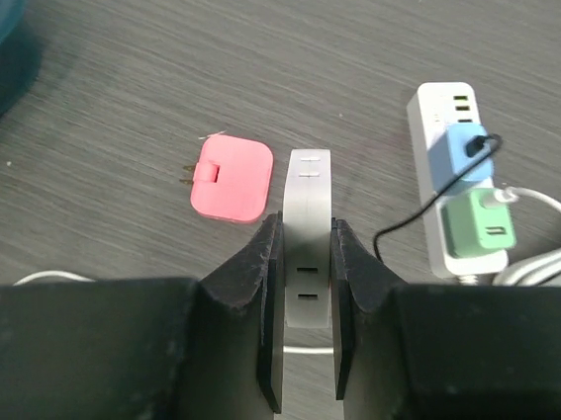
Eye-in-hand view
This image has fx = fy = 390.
If a marble started at the green plug at (478, 231) and rolled straight toward the right edge of the photo, would it cross the photo's centre line? Answer: No
If you swept your eyes down from the top edge of the picture, which of the white power strip at (440, 104) or the green plug at (478, 231) would you come to first? Answer: The white power strip
